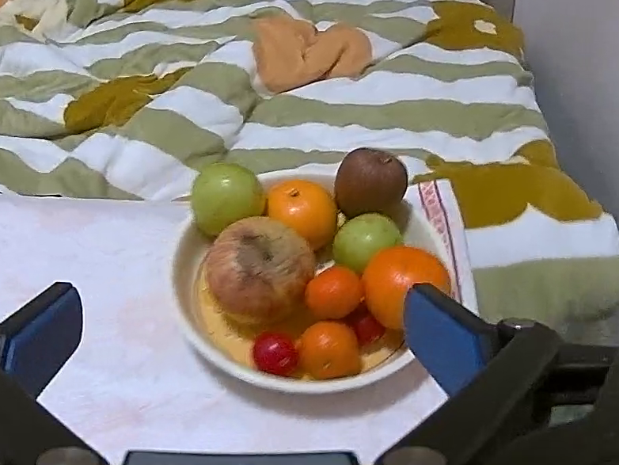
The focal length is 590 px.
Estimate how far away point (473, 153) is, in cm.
81.4
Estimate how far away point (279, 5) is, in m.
1.147
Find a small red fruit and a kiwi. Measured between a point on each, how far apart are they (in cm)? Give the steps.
Small red fruit: at (276, 356), depth ≈ 35.0 cm
Kiwi: at (369, 177), depth ≈ 41.8 cm
Offset across the image ≈ 12.9 cm
Depth offset = 41.8 - 35.0 = 6.8 cm
Distance = sqrt(offset across the image^2 + depth offset^2) = sqrt(12.9^2 + 6.8^2) = 14.6 cm
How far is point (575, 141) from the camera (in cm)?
103.6
